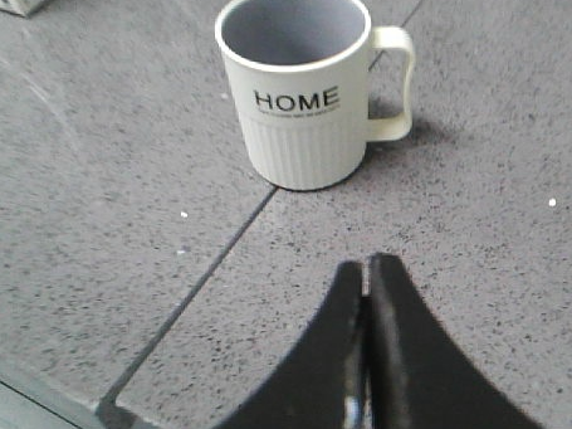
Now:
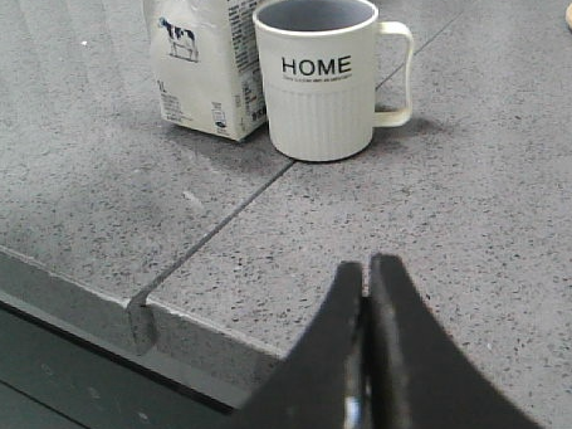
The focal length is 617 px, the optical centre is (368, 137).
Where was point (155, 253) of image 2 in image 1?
[123, 332]
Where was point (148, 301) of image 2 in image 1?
[119, 403]
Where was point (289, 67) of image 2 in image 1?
[264, 101]
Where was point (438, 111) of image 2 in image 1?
[440, 106]
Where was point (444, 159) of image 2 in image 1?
[447, 184]
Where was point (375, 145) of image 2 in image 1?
[368, 162]
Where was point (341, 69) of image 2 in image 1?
[327, 102]
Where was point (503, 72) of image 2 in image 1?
[516, 41]
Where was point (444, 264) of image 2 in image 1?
hidden
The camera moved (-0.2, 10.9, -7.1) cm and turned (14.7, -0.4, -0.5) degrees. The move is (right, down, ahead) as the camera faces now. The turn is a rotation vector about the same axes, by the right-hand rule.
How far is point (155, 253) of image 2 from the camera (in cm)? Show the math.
Match in image 1: (123, 332)
Lens distortion: small
Without the rotation = (123, 332) rotated by (-14.7, 0.4, 0.5) degrees = (95, 523)
Parallax in y = 523 - 253 = 270 px
Pixels from centre = 523 - 137 = 386 px
Depth = (focal length · move down - pixels from centre · move ahead) / parallax = (617 · 10.9 - 386 · (-7.1)) / 270 = (6725.3 - (-2740.6)) / 270 = 9465.9 / 270 = 35.1 cm
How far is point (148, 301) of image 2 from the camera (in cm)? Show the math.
Match in image 1: (119, 403)
Lens distortion: small
Without the rotation = (119, 403) rotated by (-14.7, 0.4, 0.5) degrees = (80, 615)
Parallax in y = 615 - 301 = 314 px
Pixels from centre = 615 - 137 = 478 px
Depth = (focal length · move down - pixels from centre · move ahead) / parallax = (617 · 10.9 - 478 · (-7.1)) / 314 = (6725.3 - (-3393.8)) / 314 = 10119.1 / 314 = 32.2 cm
